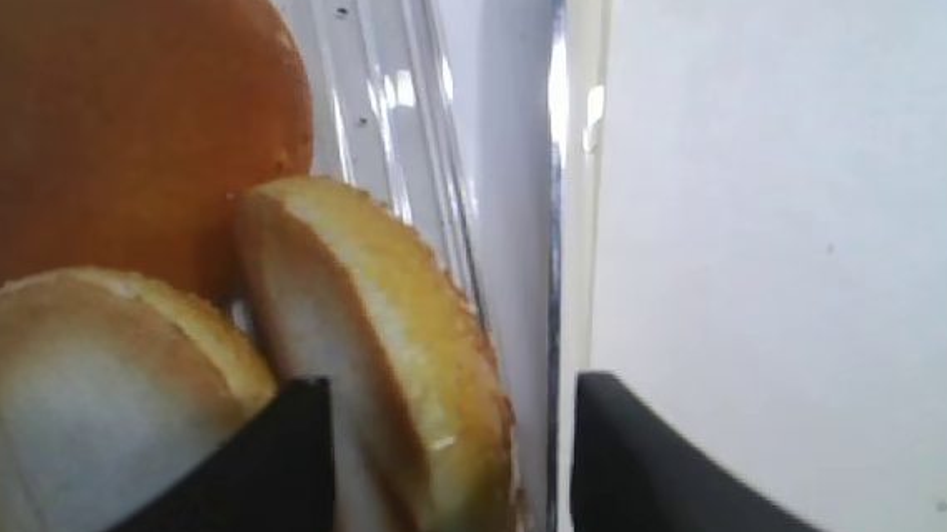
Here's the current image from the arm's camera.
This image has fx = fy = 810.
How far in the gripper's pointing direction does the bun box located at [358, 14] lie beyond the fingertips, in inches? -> 4.4 inches
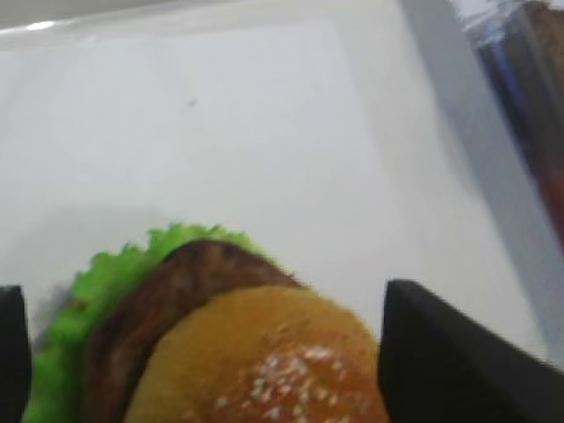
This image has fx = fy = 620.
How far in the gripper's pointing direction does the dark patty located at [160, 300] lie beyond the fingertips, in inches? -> 2.1 inches
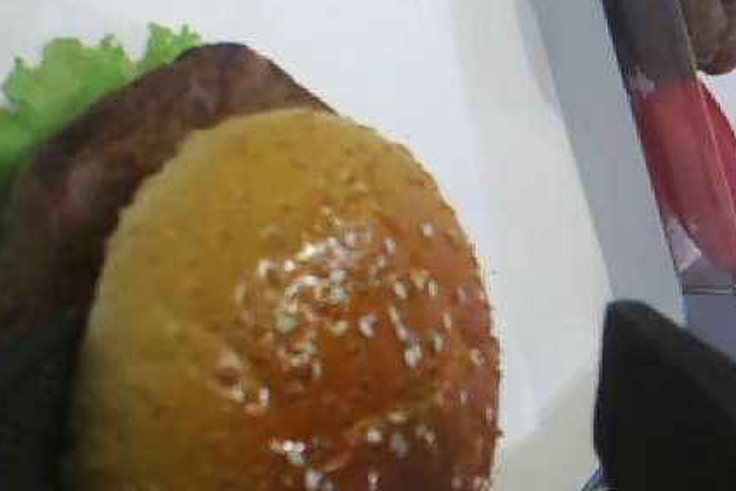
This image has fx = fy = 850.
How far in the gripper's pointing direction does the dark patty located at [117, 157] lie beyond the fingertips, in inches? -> 1.2 inches
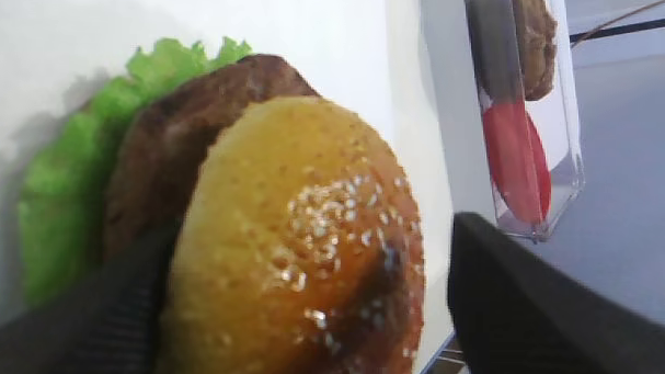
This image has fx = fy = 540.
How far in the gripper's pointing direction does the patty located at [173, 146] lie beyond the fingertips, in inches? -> 0.6 inches
